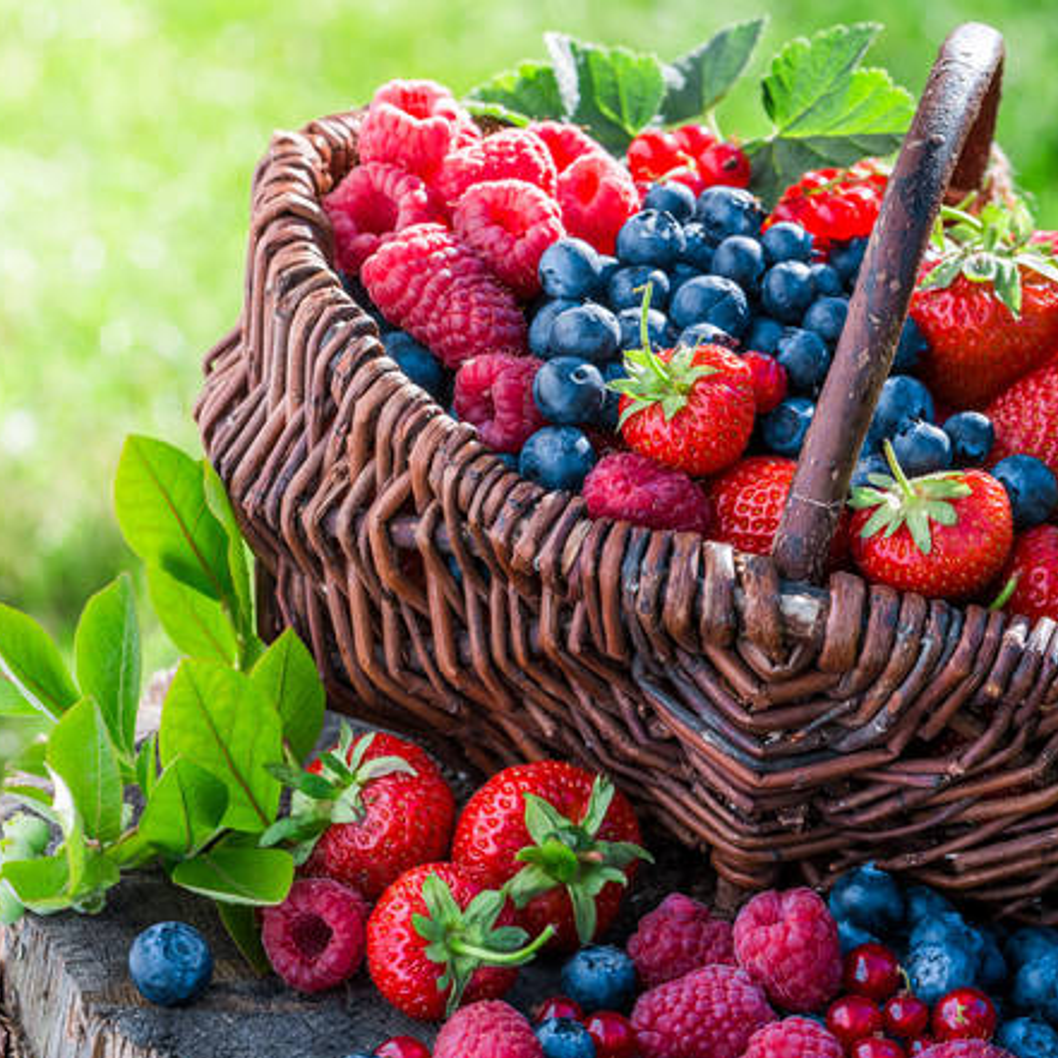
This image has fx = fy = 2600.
> gripper aperture needed for the raspberry at (442, 296)?
0.8 inches.
> Please work out how wide the green strawberry calyx at (572, 855) is.
1.0 inches.
> Can you estimate how long the raspberry at (442, 296) is?
1.4 inches.
> what is distance of the basket handle at (891, 284) to the camera
18.3 inches.
